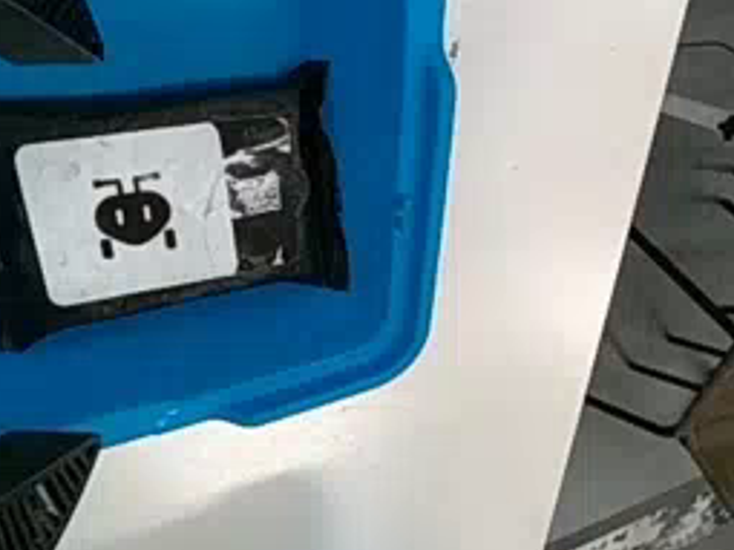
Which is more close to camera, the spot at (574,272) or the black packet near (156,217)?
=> The black packet near (156,217).
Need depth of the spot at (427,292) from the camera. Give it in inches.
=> 9.1 inches.
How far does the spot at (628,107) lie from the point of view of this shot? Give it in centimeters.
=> 33.8 centimeters.
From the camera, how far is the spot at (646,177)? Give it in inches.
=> 61.3 inches.
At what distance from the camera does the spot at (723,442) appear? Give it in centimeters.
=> 145.9 centimeters.
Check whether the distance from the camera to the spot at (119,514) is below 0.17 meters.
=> No.
